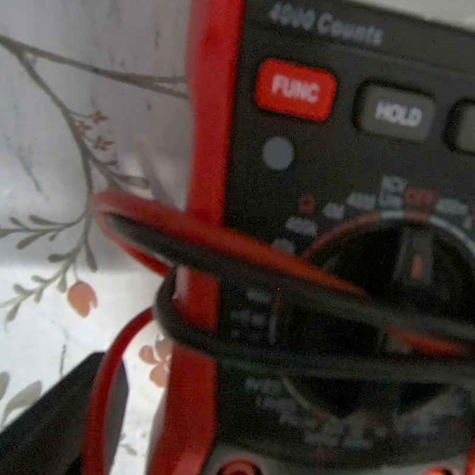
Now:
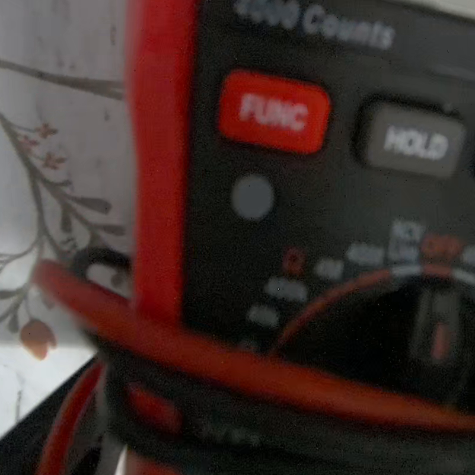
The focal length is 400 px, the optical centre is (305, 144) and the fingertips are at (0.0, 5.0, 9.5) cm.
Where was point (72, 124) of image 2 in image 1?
[120, 113]
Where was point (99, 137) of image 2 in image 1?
[141, 124]
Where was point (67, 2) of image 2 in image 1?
[120, 10]
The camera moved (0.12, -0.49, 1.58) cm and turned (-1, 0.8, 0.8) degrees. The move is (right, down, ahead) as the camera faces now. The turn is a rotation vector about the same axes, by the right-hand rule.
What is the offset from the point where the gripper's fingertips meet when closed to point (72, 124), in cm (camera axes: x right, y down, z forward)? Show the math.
Match in image 1: (120, 113)
Lens distortion: small
With the camera's turn undone = (120, 113) rotated by (1, -0.8, -0.8) degrees = (112, 108)
Parallax in x = 112 - 72 = 40 px
Pixels from centre = 112 - 305 = -193 px
Depth = (focal length × move right - pixels from centre × move ahead) / parallax = (400 × 0.12 - (-193) × 1.58) / 40 = (48 - (-304.94)) / 40 = 352.94 / 40 = 8.8 cm
Right of the camera = (x - centre x) × depth / focal length = (72 - 305) × 8.8 / 400 = -5.1 cm
Down from the camera = (y - centre y) × depth / focal length = (124 - 144) × 8.8 / 400 = -0.4 cm
From the fingertips = (right, down, depth) - fingertips = (-5.1, -0.4, 8.8) - (0.0, 5.0, 9.5) = (-5.1, -5.4, -0.7) cm
Between the fingers? no
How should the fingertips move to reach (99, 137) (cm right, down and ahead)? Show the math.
Match in image 1: (141, 124)
Lens distortion: small
With the camera's turn undone = (141, 124) rotated by (1, -0.8, -0.8) degrees = (134, 119)
Parallax in x = 134 - 99 = 35 px
Pixels from centre = 134 - 305 = -171 px
Depth = (focal length × move right - pixels from centre × move ahead) / parallax = (400 × 0.12 - (-171) × 1.58) / 35 = (48 - (-270.18)) / 35 = 318.18 / 35 = 9.1 cm
Right of the camera = (x - centre x) × depth / focal length = (99 - 305) × 9.1 / 400 = -4.7 cm
Down from the camera = (y - centre y) × depth / focal length = (137 - 144) × 9.1 / 400 = -0.2 cm
From the fingertips = (right, down, depth) - fingertips = (-4.7, -0.2, 9.1) - (0.0, 5.0, 9.5) = (-4.7, -5.2, -0.4) cm
Between the fingers? no
